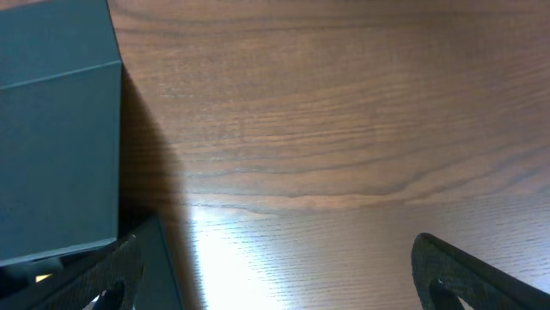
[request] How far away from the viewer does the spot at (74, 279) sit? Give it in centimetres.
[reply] Its depth is about 6.5 centimetres.
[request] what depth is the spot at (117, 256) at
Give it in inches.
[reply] Depth: 3.2 inches.
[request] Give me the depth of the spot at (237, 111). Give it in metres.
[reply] The spot at (237, 111) sits about 0.296 metres away.
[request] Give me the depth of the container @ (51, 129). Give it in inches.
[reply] It's 10.7 inches away.
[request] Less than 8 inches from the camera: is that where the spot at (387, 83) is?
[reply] No
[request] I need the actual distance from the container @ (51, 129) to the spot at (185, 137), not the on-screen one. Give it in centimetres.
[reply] Straight line: 12.6 centimetres.
